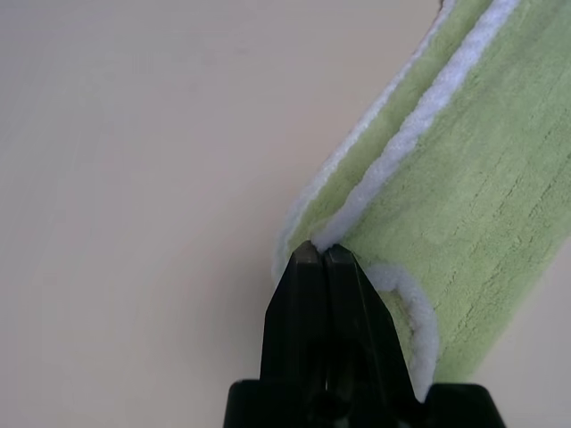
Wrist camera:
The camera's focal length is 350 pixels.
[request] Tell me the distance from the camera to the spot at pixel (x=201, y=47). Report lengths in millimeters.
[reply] 273 mm.
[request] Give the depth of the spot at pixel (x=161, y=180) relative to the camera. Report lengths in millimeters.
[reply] 242 mm.
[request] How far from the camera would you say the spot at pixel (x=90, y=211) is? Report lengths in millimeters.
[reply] 251 mm.
